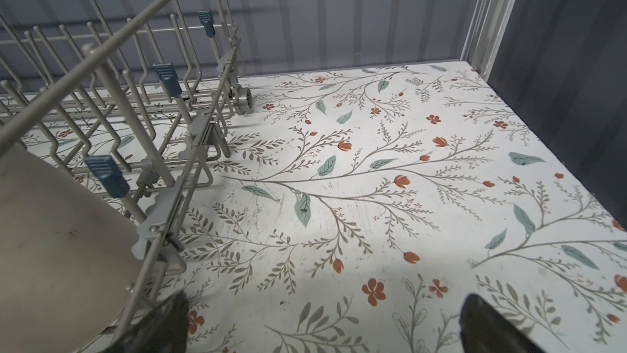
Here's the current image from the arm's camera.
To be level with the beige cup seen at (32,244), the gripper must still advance 1.9 cm.
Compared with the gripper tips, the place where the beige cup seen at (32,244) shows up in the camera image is higher.
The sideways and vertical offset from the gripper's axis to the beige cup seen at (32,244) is 11.2 cm left and 1.0 cm up.
